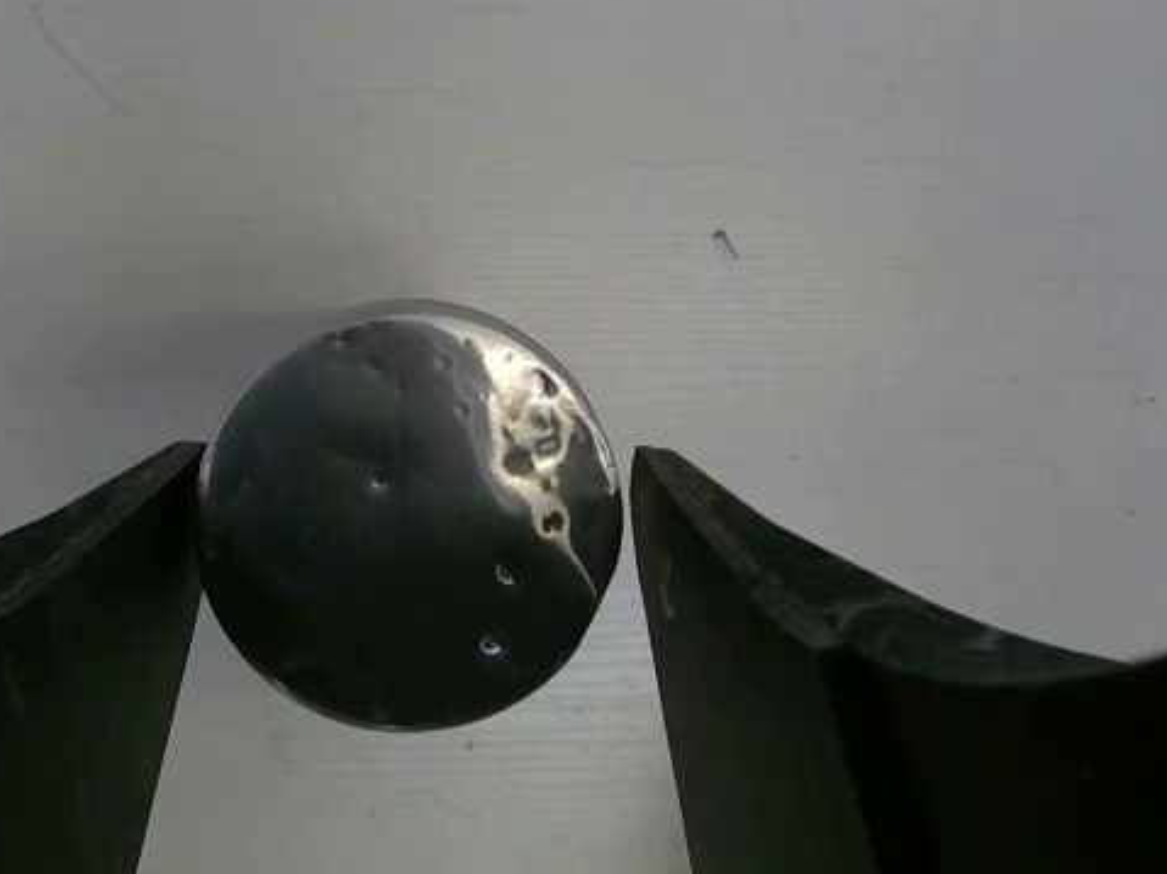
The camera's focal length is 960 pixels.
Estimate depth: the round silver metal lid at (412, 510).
126 mm

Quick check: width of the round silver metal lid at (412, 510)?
57 mm

